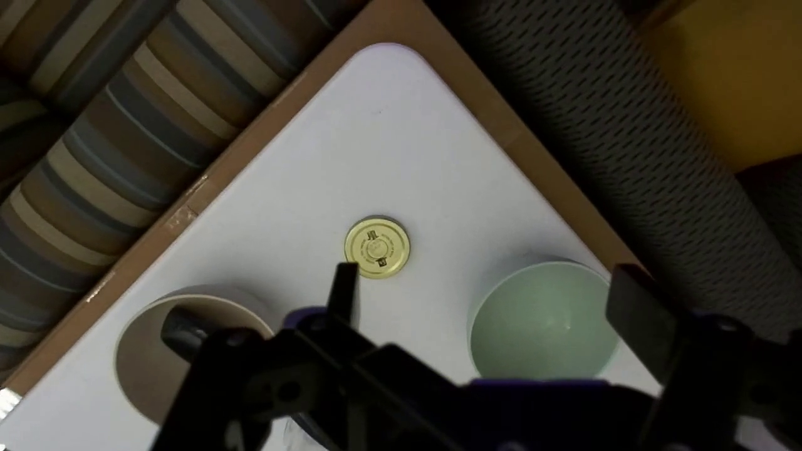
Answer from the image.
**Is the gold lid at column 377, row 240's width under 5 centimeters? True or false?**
false

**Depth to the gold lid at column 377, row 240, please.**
45.6 centimeters, roughly.

